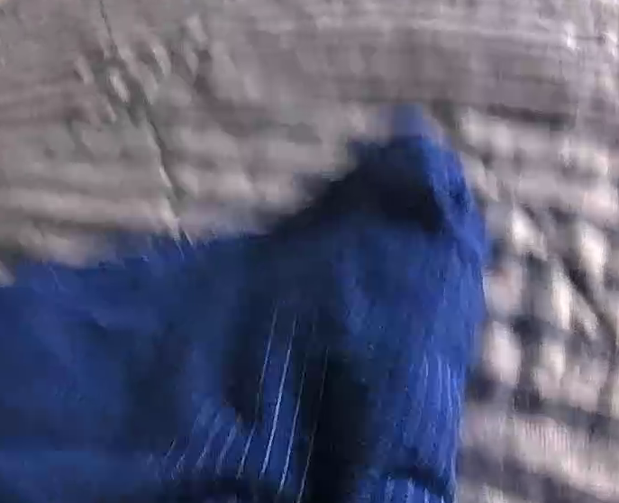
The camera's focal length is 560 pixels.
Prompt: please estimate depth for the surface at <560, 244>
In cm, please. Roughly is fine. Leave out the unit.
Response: 16

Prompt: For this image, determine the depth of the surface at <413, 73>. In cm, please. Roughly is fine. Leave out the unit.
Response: 22

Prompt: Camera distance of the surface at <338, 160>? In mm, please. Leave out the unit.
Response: 201

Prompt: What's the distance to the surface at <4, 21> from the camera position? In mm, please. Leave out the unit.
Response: 491

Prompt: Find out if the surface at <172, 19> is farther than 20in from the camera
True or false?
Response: false

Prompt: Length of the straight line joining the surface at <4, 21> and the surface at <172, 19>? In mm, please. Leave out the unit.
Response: 296

